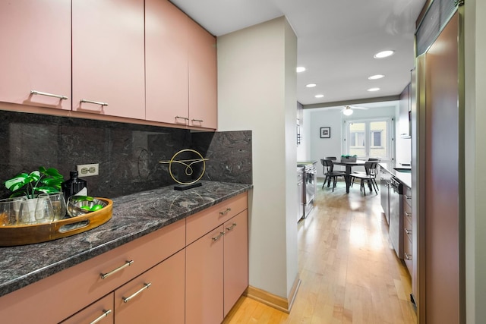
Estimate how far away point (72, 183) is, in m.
1.14
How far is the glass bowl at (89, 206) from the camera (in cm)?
103.7
